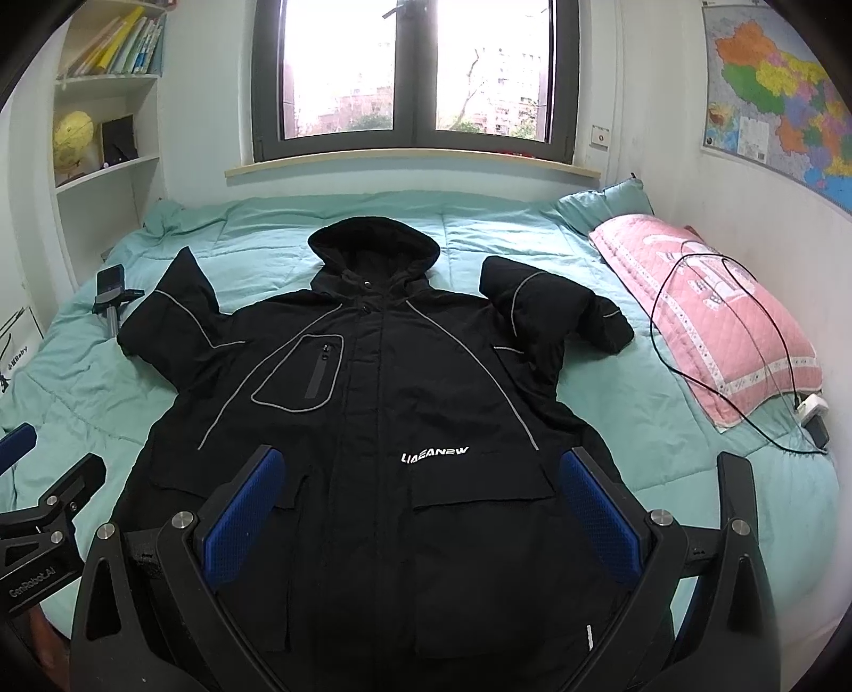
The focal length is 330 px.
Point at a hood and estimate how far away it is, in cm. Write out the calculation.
Location: (374, 253)
Edge pixels: (318, 256), (439, 255)
Size in the image = sqrt((439 - 318)^2 + (256 - 255)^2) = 121 px
True size: about 23.5 cm
Distance from the camera = focal length * true size / size in the image = 330 * 23.5 / 121 = 64.1 cm
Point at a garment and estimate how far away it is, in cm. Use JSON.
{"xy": [421, 551], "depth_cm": 22.6}
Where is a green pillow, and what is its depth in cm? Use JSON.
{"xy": [587, 209], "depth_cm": 80.8}
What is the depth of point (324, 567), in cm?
21.0
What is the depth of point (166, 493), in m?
0.23
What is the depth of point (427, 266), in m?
0.62
